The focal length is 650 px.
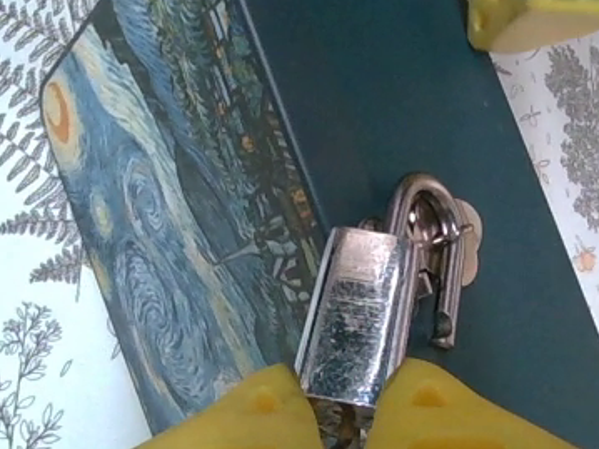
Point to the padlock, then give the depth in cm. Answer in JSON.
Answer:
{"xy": [354, 331], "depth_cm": 9.1}

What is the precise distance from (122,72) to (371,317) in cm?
10.9

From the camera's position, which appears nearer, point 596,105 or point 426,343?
point 426,343

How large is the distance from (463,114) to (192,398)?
0.356 ft

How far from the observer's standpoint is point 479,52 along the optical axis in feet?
0.524

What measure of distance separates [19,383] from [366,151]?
0.142 meters

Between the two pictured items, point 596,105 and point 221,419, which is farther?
point 596,105

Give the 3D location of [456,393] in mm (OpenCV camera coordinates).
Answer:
(20, 21, 82)

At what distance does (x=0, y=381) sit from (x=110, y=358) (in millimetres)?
34

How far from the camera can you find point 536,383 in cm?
15.1

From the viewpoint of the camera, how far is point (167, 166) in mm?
164

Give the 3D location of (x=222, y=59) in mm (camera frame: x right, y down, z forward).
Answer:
(-16, -34, 133)

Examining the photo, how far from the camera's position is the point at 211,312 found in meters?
0.168

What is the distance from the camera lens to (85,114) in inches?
7.67

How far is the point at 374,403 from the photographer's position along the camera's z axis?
84 mm

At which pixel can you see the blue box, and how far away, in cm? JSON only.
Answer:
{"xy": [294, 42], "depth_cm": 12.8}

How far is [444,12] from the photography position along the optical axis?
0.155m

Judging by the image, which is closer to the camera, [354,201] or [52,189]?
[354,201]

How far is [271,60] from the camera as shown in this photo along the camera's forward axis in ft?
0.409
